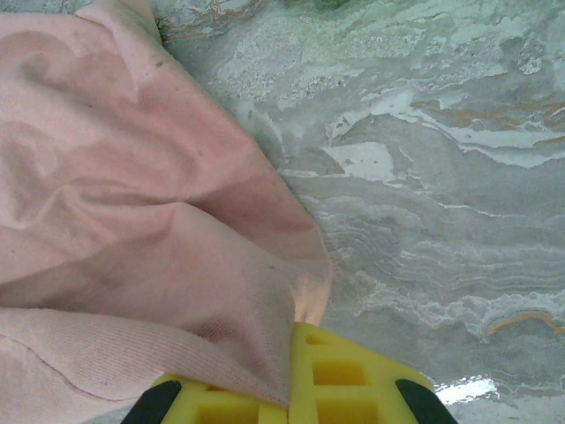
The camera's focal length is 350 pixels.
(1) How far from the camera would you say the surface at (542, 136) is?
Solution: The depth is 15.6 cm.
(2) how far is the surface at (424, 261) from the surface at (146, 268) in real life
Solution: Roughly 13.9 cm in a straight line.
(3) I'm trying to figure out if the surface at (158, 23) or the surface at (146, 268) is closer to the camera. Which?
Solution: That would be the surface at (146, 268).
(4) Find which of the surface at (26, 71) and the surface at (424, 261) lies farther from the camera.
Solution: The surface at (26, 71) is more distant.
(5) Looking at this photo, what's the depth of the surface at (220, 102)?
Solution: About 19.4 cm from the camera.
